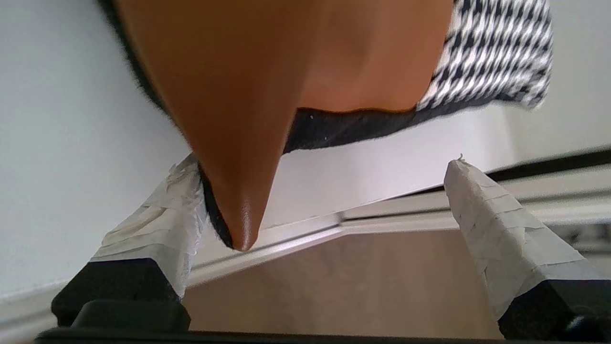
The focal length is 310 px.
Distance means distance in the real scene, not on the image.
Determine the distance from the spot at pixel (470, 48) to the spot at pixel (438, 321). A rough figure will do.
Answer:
128 centimeters.
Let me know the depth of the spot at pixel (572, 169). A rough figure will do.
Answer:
47 centimeters.
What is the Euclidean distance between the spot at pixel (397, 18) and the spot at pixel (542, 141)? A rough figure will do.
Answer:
49 centimeters.
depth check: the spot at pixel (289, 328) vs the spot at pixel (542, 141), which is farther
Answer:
The spot at pixel (289, 328).
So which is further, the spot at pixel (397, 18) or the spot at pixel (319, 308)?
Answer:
The spot at pixel (319, 308).
